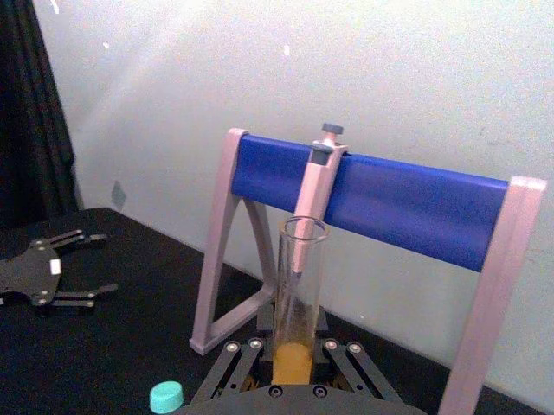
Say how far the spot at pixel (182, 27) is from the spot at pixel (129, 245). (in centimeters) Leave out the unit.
41.1
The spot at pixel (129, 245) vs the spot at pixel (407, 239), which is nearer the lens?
spot at pixel (407, 239)
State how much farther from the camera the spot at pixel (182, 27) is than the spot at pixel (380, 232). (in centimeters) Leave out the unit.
24.8
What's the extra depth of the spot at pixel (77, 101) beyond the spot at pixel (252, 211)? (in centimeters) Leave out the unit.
35.2
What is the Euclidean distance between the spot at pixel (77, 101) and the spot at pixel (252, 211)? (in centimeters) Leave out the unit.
61.5
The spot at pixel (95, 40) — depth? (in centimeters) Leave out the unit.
68.3
